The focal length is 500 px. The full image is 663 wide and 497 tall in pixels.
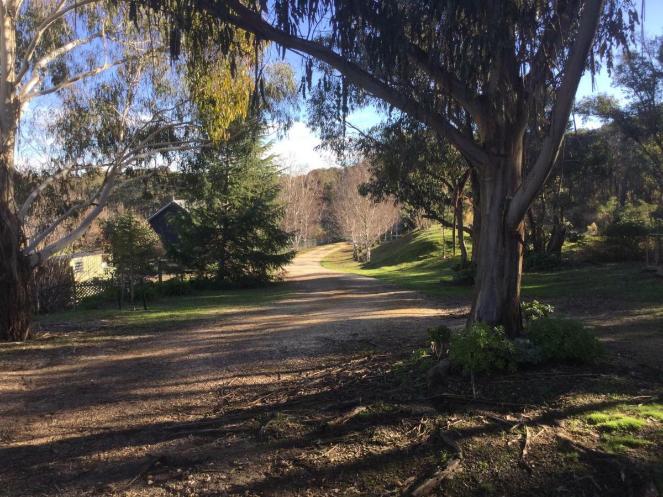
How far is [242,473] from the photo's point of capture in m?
3.84

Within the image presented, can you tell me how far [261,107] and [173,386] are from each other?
31.1 ft

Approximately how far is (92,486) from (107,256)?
16.3 m

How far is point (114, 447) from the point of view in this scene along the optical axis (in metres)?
4.48

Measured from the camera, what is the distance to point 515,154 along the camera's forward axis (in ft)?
20.3

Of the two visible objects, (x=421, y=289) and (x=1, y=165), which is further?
(x=421, y=289)

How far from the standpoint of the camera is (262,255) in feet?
74.8

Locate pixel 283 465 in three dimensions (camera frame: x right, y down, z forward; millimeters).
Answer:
(-379, 1718, 3938)

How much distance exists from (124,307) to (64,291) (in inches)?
110

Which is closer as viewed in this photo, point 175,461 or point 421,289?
point 175,461

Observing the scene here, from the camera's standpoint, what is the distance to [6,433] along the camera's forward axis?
4934 mm

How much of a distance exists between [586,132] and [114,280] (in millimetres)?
25297

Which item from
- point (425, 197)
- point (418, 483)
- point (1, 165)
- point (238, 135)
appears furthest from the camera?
point (425, 197)

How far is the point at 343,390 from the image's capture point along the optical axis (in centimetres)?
568

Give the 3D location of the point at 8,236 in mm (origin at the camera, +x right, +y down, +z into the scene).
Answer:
(-6086, -224, 9367)

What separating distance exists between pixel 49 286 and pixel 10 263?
27.5 ft

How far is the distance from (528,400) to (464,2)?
14.1ft

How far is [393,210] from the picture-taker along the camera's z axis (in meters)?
43.4

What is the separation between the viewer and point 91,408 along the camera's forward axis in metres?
5.62

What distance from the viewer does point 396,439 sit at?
4277 millimetres

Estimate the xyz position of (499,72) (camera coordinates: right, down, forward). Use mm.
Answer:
(2036, -2137, 6035)

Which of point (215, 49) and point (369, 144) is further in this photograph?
point (369, 144)

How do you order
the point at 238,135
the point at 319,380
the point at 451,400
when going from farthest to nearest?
1. the point at 238,135
2. the point at 319,380
3. the point at 451,400
